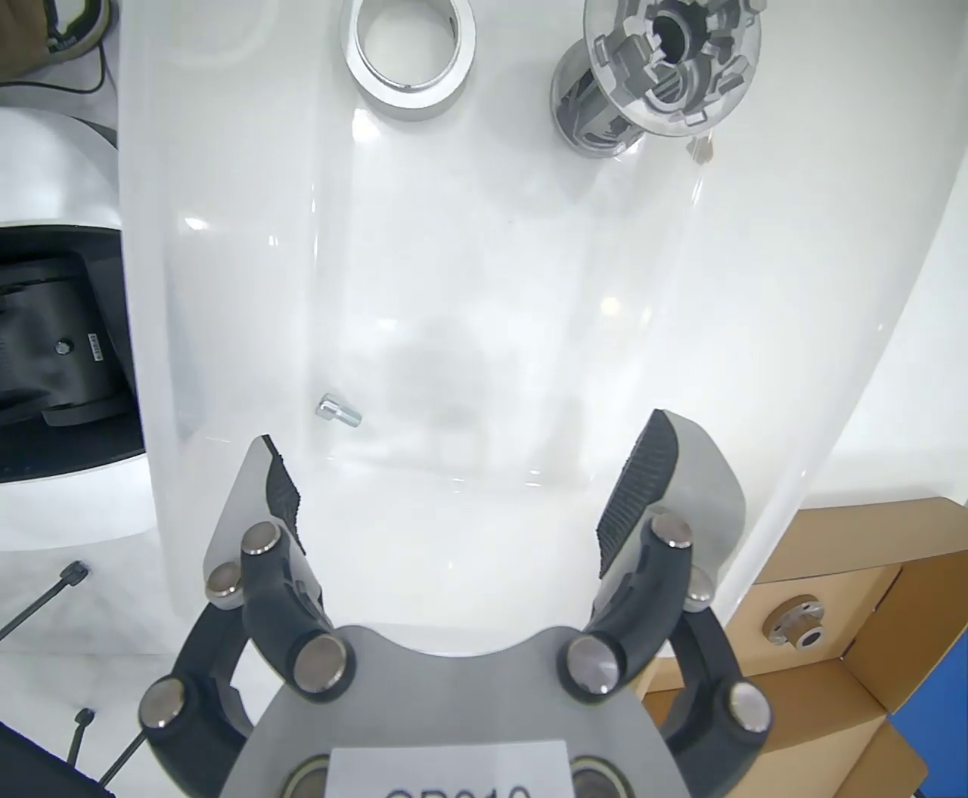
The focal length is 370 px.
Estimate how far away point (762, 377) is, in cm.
21.0
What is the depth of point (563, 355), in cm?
19.3
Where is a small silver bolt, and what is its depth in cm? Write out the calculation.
Pixel: (338, 410)
Endpoints: (319, 401), (359, 424)
Size in pixels = √((359 - 319)² + (424 - 401)²) = 46 px
Physical size ≈ 2.4 cm
Distance from the camera = focal length · physical size / size in pixels = 370 · 2.4 / 46 = 19.3 cm
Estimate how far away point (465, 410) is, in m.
0.198
